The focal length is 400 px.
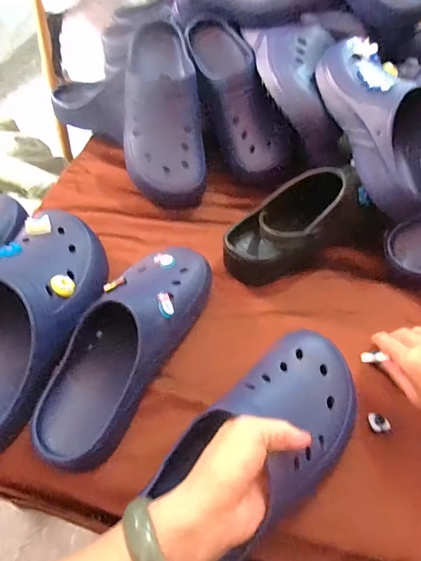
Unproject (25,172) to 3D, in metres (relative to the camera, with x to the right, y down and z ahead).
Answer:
(-0.438, -0.256, 0.937)

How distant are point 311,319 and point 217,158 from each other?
0.944 ft

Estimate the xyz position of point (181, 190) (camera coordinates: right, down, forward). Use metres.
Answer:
(-0.041, -0.130, 0.574)

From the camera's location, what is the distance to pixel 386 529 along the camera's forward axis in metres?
0.347

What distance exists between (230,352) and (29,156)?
34.12 inches

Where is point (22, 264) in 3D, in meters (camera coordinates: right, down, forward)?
(-0.201, -0.017, 0.423)

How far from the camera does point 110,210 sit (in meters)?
0.586

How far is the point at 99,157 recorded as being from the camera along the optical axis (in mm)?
657

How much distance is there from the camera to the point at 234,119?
584mm

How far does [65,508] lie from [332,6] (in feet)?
2.964

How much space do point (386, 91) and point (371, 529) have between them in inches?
18.19

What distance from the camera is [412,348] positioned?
0.361m

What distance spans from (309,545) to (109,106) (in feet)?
2.135

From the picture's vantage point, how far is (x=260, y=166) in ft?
1.911

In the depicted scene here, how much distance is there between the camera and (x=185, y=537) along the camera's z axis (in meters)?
0.254

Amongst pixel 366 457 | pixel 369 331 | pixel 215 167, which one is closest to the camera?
pixel 366 457

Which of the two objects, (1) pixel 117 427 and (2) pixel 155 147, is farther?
(2) pixel 155 147

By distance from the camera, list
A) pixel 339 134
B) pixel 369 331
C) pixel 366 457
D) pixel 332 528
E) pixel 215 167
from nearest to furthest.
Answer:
pixel 332 528 → pixel 366 457 → pixel 369 331 → pixel 339 134 → pixel 215 167

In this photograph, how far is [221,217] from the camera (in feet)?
1.877

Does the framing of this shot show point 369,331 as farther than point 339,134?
No

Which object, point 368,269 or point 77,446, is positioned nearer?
point 77,446

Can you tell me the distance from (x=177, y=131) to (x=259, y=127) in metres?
0.122

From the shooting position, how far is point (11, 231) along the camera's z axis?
0.482 meters
